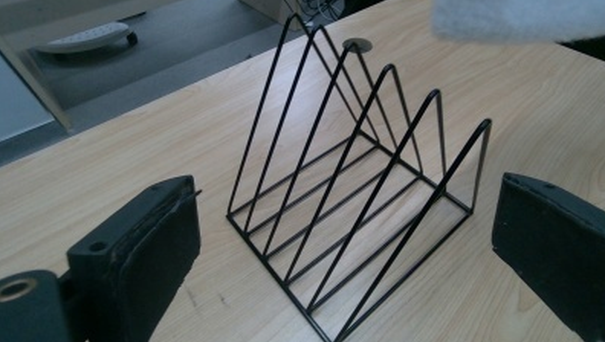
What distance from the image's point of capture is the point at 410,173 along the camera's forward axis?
36.3 cm

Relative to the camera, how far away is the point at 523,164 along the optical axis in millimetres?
369

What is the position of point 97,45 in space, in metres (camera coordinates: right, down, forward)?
(-0.959, -0.589, 1.559)

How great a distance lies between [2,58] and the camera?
3.437ft

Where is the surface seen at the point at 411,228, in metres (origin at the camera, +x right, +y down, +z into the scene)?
(0.063, 0.033, 0.191)

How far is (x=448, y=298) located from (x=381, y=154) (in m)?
0.167

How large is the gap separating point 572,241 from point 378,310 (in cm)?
23.8

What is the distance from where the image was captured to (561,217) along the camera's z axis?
0.206 ft

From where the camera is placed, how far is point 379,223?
1.069 feet

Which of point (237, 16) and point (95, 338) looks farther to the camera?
point (237, 16)

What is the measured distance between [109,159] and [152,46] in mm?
1514

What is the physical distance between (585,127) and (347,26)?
38.6 centimetres

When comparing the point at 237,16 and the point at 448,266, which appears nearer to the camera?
the point at 448,266

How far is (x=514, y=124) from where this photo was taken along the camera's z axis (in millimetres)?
411

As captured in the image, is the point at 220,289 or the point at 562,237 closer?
the point at 562,237

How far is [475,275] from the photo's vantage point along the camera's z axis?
289mm

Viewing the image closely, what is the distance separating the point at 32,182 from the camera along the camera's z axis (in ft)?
1.229
